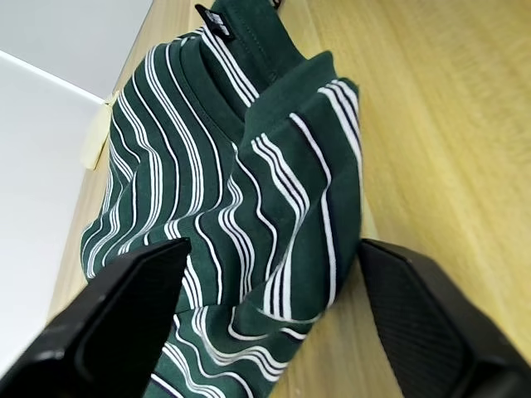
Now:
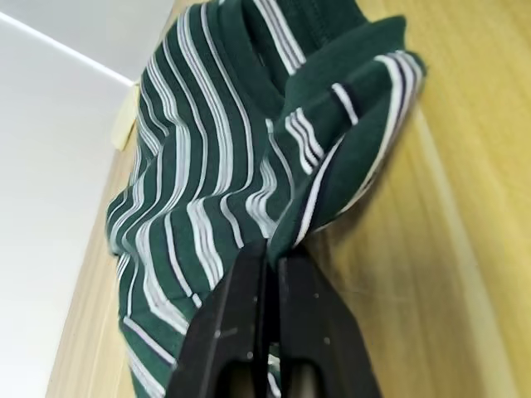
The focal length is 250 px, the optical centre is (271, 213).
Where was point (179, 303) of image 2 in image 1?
hidden
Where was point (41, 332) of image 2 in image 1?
hidden
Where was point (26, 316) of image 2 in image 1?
out of view
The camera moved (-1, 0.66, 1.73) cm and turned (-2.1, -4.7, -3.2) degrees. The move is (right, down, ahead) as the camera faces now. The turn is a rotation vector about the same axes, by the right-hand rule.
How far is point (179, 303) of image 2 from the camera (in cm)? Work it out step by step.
Same point in image 1: hidden, so can't triangulate
Depth ≈ 14.5 cm
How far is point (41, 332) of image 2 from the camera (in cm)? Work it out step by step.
Same point in image 1: hidden, so can't triangulate
Depth ≈ 49.5 cm
